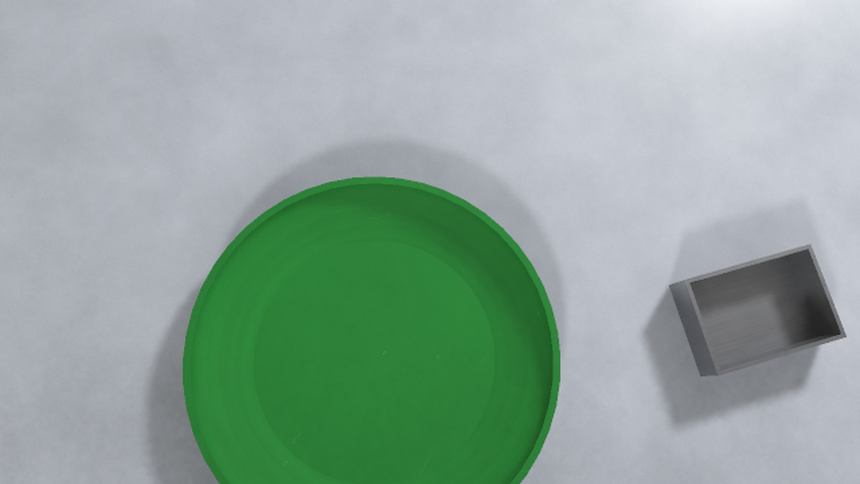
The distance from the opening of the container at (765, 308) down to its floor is 1.9 cm.
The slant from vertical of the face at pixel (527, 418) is 60 deg.
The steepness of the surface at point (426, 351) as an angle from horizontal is 0 deg.
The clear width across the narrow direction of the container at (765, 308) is 4.8 cm.
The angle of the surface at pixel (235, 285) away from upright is 63 deg.
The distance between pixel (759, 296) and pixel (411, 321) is 19.9 cm.
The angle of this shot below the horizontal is 78 deg.
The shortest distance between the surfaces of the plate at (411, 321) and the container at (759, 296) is 7.4 cm.
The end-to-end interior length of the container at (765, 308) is 7.1 cm.
